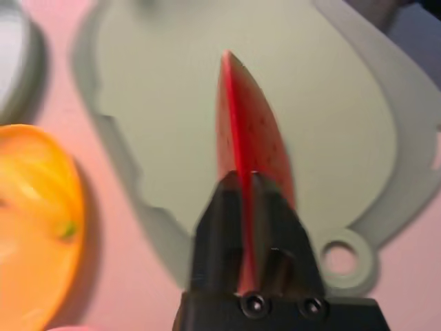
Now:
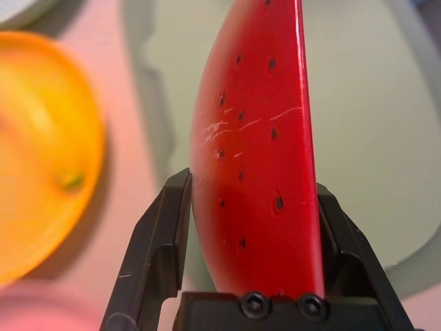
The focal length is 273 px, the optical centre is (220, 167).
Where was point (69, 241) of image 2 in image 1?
[80, 283]
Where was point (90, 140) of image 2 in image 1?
[70, 192]
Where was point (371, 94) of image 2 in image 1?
[290, 62]
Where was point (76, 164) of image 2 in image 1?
[64, 216]
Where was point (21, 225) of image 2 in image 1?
[40, 281]
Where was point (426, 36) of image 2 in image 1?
out of view
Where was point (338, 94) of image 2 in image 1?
[261, 75]
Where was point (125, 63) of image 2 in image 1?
[86, 120]
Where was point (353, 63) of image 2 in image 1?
[266, 42]
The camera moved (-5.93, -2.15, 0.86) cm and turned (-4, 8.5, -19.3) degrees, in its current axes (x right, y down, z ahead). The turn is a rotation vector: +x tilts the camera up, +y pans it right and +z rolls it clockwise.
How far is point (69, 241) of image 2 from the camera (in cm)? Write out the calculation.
In image 1: (80, 283)
Lens distortion: small
Without the rotation = (80, 283) rotated by (4, -8.5, 19.3) degrees = (-2, 209)
Shift in x = -2 - 69 = -71 px
Pixels from centre = -2 - 220 = -222 px
Depth = (focal length · move right - pixels from centre · move ahead) / shift = (273 · (-5.93) - (-222) · 0.86) / (-71) = (-1618.89 - (-190.92)) / (-71) = -1427.97 / (-71) = 20.1 cm
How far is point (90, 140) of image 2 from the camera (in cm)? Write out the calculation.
In image 1: (70, 192)
Lens distortion: small
Without the rotation = (70, 192) rotated by (4, -8.5, 19.3) degrees = (16, 111)
Shift in x = 16 - 90 = -74 px
Pixels from centre = 16 - 220 = -204 px
Depth = (focal length · move right - pixels from centre · move ahead) / shift = (273 · (-5.93) - (-204) · 0.86) / (-74) = (-1618.89 - (-175.44)) / (-74) = -1443.45 / (-74) = 19.5 cm
